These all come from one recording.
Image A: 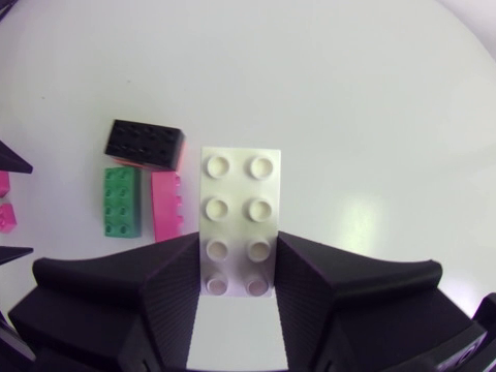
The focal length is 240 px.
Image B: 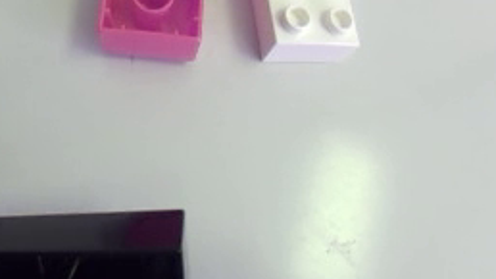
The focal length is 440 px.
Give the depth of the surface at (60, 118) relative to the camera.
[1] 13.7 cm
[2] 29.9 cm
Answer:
1
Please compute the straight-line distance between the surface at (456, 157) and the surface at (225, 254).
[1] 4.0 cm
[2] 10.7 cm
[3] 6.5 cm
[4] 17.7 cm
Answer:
2
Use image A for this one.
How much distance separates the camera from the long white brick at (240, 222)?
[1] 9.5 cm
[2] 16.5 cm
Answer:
1
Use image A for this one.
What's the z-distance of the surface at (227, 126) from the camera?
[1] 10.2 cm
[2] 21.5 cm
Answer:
2
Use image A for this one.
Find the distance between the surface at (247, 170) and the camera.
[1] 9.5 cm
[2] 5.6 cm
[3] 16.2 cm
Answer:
1
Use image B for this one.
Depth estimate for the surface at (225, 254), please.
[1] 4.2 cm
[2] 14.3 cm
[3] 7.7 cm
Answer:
2
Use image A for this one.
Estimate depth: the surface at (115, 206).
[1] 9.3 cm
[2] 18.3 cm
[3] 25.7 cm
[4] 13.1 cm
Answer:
2
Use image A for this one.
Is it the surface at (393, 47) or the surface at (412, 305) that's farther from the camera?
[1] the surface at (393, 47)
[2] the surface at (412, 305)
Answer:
1
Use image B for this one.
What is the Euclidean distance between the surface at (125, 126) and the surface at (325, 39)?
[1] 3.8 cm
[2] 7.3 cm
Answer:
2
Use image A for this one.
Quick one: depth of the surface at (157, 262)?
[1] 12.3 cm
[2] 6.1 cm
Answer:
2
